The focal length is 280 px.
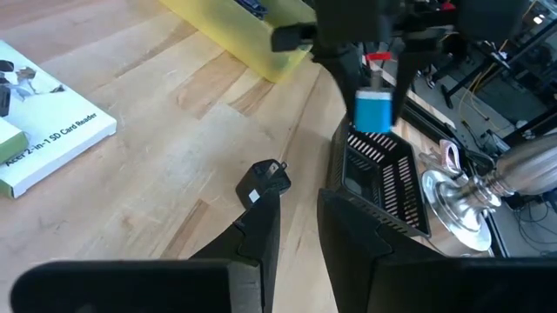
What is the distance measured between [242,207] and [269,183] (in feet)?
0.127

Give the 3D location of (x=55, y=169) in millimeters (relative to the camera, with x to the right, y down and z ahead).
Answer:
(-153, 10, 193)

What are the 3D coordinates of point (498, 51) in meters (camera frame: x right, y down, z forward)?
(2.640, -1.226, 3.340)

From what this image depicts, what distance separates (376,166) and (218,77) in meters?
0.250

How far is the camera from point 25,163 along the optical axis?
6.93 inches

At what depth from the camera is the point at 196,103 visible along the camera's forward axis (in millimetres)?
308

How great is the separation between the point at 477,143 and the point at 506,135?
61.5 cm

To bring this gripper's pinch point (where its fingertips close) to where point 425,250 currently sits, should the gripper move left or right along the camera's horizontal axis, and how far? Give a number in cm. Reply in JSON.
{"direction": "right", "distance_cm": 2.1}

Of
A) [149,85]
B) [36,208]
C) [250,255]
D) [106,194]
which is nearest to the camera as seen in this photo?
[250,255]

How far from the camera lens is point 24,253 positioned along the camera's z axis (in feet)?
0.535

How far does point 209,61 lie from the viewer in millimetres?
366

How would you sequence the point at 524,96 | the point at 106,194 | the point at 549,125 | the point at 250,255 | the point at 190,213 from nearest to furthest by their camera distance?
the point at 250,255 < the point at 106,194 < the point at 190,213 < the point at 549,125 < the point at 524,96

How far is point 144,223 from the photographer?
207 mm

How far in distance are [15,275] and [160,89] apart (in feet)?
0.642

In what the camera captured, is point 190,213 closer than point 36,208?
No

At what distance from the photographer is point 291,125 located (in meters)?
0.371

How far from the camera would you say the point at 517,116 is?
360.9cm

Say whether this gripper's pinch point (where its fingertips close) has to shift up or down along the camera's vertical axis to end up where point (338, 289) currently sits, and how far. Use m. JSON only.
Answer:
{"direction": "down", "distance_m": 0.021}

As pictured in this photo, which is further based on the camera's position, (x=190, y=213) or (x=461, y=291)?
(x=190, y=213)

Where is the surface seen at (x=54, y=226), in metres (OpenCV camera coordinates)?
(-0.141, 0.046, 0.178)

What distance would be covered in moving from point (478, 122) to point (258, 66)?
4.240 m

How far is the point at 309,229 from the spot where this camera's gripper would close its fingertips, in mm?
182

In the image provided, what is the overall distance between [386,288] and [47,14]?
0.375 m

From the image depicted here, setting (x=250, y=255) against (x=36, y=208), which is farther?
(x=36, y=208)

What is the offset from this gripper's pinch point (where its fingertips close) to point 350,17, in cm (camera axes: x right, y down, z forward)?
(3.5, -10.3, 6.5)

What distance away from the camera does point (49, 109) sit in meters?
0.204

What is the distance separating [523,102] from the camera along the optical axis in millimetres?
3509
